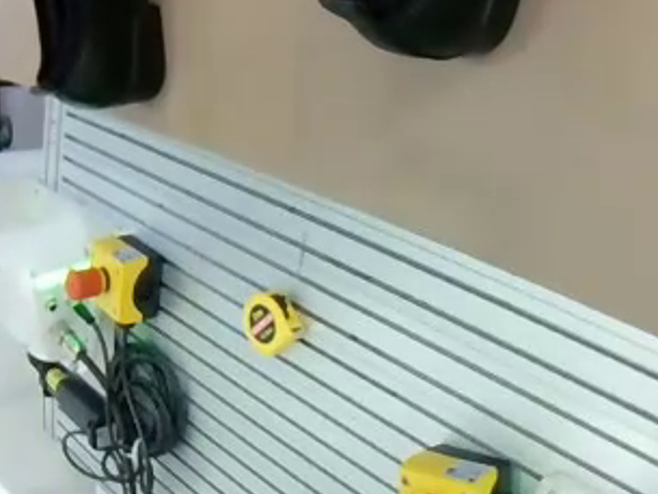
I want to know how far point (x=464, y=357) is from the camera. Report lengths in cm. 62 cm
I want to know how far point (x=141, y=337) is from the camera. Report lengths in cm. 95 cm
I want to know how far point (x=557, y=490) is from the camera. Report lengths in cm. 56 cm
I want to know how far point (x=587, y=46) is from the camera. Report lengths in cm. 37 cm
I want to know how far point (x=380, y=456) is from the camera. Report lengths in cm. 70 cm
